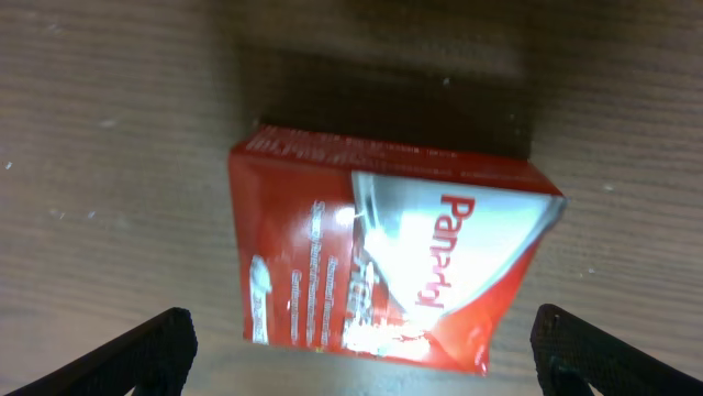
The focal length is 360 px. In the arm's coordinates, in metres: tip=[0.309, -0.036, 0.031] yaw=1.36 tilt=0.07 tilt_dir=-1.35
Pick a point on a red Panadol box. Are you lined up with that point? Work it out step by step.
Red Panadol box: at (391, 230)
Spot straight below the gripper: (353, 295)
Error right in the picture ≈ 0.009 m
Error up in the picture ≈ 0.024 m
Picture right, in the arm's axes = (cos(yaw), sin(yaw)) = (cos(1.36), sin(1.36)) = (0.209, 0.978)
Picture up, in the arm's axes = (-sin(yaw), cos(yaw)) = (-0.978, 0.209)
Move = error right × picture right + error up × picture up = 0.009 × (0.209, 0.978) + 0.024 × (-0.978, 0.209) = (-0.022, 0.014) m
Target = tip + move = (0.309, -0.036) + (-0.022, 0.014) = (0.287, -0.022) m
Length of the move = √((-0.022)² + 0.014²) = 0.026 m
Lined up (within 0.02 m)? 0.026 ≥ 0.02, so no
